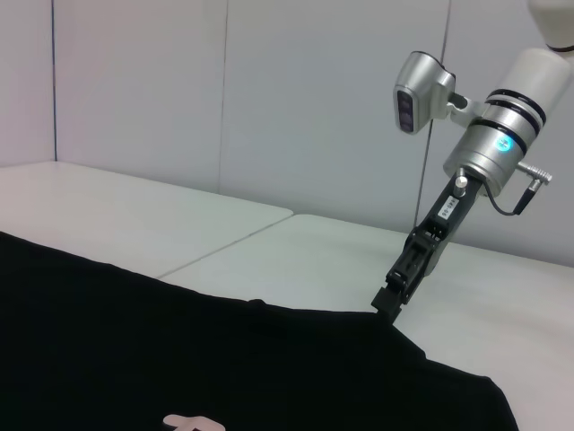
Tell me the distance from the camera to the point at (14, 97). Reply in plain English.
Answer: The depth is 101.8 centimetres.
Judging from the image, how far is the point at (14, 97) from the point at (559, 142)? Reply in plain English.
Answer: Just about 91.8 centimetres.
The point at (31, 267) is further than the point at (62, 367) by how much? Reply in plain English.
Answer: Close to 18.4 centimetres.
